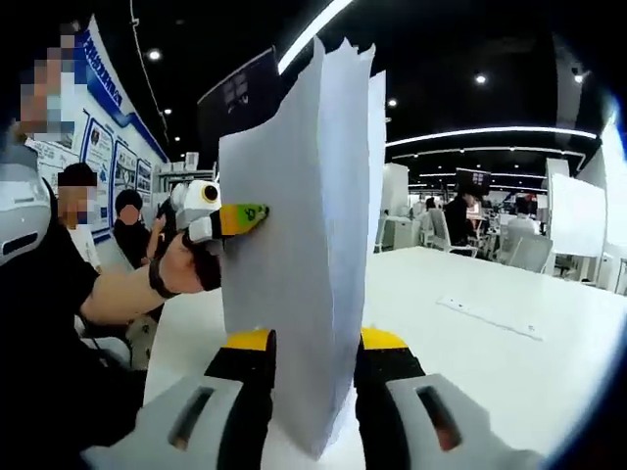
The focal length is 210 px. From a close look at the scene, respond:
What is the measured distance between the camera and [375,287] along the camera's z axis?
46.3 centimetres

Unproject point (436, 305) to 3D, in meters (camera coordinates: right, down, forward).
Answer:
(0.237, 0.130, 0.334)

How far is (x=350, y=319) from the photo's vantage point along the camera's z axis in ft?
0.332

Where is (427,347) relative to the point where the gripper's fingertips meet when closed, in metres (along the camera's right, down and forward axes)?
(0.147, 0.097, 0.098)

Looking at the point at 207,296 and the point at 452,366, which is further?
the point at 207,296

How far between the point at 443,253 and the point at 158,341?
0.862 meters

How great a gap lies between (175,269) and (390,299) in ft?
1.277

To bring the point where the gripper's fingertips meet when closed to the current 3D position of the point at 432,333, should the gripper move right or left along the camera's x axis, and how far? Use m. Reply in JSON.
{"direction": "right", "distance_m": 0.171}

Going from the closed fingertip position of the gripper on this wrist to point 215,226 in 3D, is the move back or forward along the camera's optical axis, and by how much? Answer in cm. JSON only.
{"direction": "forward", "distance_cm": 4.8}

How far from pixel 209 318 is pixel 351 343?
36.5 cm

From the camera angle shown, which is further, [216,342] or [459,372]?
[216,342]

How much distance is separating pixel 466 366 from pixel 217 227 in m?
0.325

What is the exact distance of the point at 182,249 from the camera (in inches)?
8.48

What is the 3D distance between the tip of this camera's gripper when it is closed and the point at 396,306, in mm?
284

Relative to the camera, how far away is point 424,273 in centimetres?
49.5

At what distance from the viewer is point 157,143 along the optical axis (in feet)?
8.732

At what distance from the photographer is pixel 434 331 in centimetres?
25.8

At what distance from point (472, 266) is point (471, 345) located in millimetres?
375

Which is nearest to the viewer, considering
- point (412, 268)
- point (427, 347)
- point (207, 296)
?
point (427, 347)

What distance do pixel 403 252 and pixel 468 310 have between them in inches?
18.22

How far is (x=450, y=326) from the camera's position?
258 millimetres

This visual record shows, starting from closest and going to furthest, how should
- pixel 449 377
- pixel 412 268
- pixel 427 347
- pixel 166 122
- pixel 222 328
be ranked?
pixel 449 377 → pixel 427 347 → pixel 222 328 → pixel 412 268 → pixel 166 122

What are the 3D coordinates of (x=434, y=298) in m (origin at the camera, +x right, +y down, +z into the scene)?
(0.248, 0.124, 0.360)

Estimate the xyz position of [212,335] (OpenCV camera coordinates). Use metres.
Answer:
(-0.179, 0.172, 0.303)

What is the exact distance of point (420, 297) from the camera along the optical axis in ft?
1.238

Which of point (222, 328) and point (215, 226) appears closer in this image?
point (215, 226)

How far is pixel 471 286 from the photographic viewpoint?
14.43 inches
